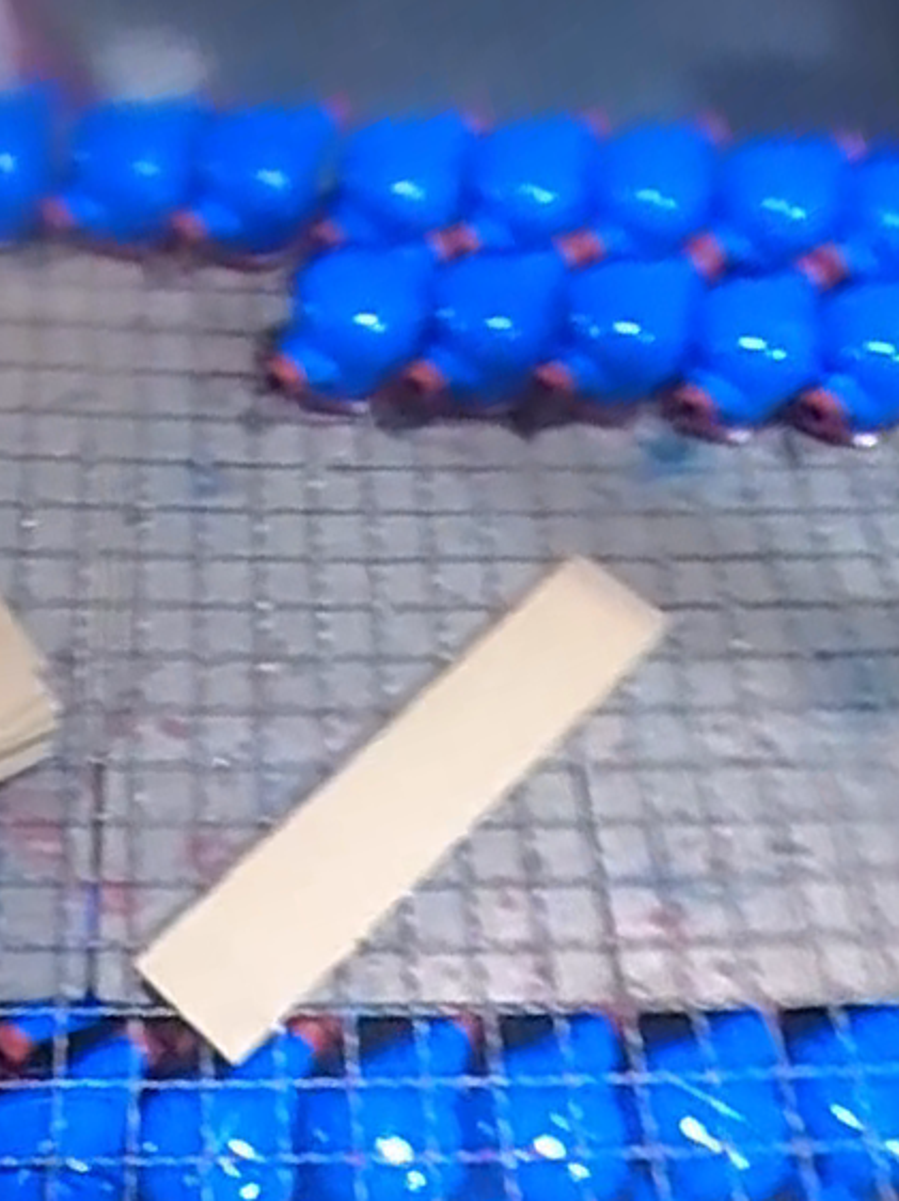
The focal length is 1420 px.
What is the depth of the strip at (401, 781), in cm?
78.2
